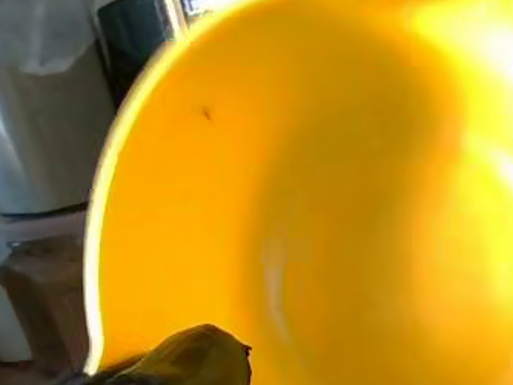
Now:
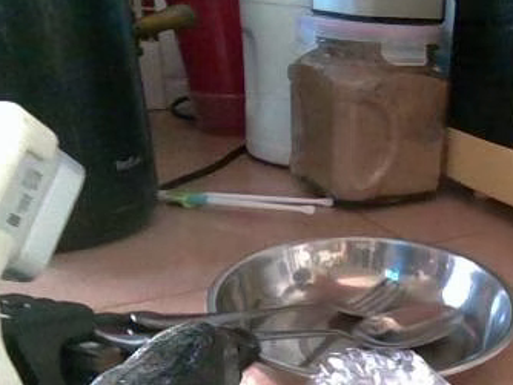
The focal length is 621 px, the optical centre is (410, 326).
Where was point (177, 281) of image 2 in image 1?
out of view
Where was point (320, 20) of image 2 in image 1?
[6, 226]
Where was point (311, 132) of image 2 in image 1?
[38, 330]
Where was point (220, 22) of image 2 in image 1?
out of view
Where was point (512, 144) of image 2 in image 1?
hidden
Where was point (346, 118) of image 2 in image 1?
[64, 310]
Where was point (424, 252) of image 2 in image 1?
out of view
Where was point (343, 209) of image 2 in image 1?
out of view
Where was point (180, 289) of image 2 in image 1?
out of view
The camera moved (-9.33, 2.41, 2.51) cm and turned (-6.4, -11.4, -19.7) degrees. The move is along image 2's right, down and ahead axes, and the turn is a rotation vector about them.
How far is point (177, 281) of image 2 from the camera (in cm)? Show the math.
In image 1: out of view, so can't triangulate
Depth by eye: about 40.0 cm
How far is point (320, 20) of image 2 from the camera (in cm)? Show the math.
In image 1: (6, 226)
Lens distortion: small
Corrected for the turn = (6, 226) rotated by (6.4, 11.4, 19.7) degrees = (214, 64)
Shift in x = 214 - 320 = -106 px
Pixels from centre = 214 - 410 = -196 px
Depth = (focal length * move right - pixels from centre * move ahead) / shift = (621 * (-9.33) - (-196) * 2.51) / (-106) = (-5793.93 - (-491.96)) / (-106) = -5301.97 / (-106) = 50.0 cm
